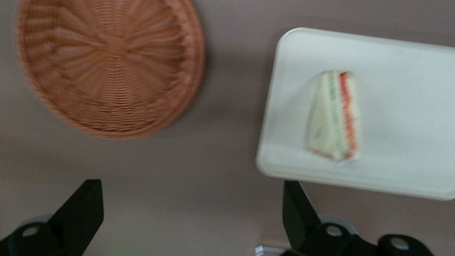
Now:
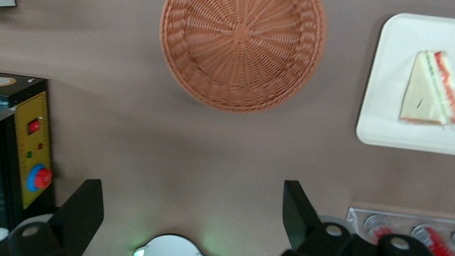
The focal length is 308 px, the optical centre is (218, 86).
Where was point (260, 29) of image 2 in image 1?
[138, 43]
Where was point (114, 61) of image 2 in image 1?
out of view
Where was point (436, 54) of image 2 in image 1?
[341, 75]
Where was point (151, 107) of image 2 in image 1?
[27, 129]
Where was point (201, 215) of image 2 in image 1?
[94, 251]
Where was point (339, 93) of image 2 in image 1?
[237, 117]
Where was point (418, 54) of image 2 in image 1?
[323, 74]
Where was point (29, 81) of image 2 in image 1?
out of view
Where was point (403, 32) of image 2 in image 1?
[304, 49]
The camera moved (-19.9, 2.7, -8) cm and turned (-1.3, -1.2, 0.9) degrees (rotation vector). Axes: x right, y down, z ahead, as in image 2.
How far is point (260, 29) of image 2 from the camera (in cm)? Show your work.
Same point in image 1: (138, 43)
Lens distortion: small
Corrected for the turn = (138, 43) rotated by (1.3, 1.2, -0.9) degrees = (144, 37)
Shift in x = 144 - 260 = -116 px
Pixels from centre = 144 - 218 = -74 px
Depth = (focal length · move right - pixels from centre · move ahead) / shift = (308 · (-19.9) - (-74) · (-8)) / (-116) = (-6129.2 - 592) / (-116) = -6721.2 / (-116) = 57.9 cm
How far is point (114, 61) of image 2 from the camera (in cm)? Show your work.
Same point in image 1: out of view, so can't triangulate
Estimated depth ≈ 63.4 cm
